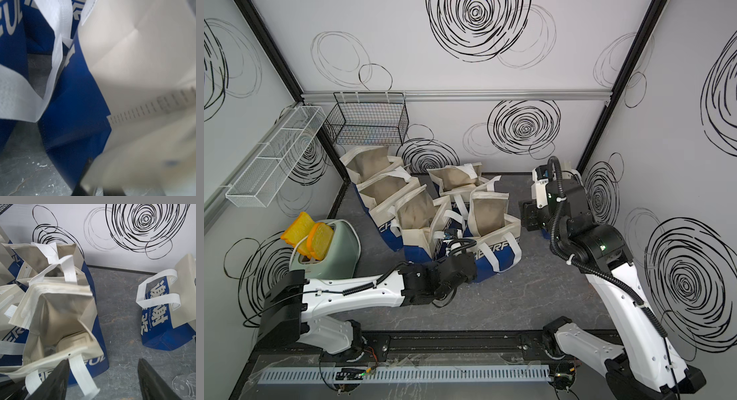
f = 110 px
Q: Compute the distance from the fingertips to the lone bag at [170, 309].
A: About 27.3 centimetres
